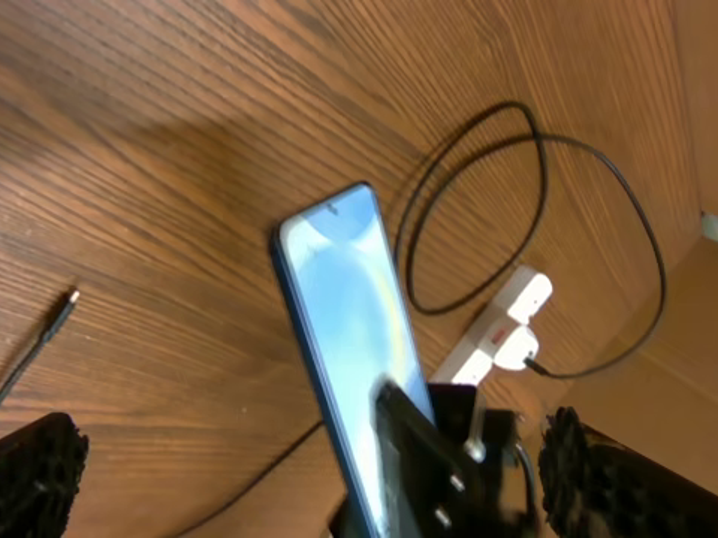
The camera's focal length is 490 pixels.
Range to the spot at (235, 498)?
a) 290 mm
b) 464 mm
c) 741 mm
b
distance camera the spot at (379, 112)
a) 551 mm
b) 334 mm
b
Is it the spot at (588, 91) or the spot at (548, 271) that's farther from the camera?
a) the spot at (548, 271)
b) the spot at (588, 91)
a
In this image, is the spot at (433, 287) over 1000 mm away from the camera?
a) Yes
b) No
b
Estimate the camera's range to the spot at (379, 141).
a) 208 mm
b) 346 mm
b
Camera distance of the spot at (325, 263)?
a) 898 mm
b) 409 mm
c) 186 mm
c
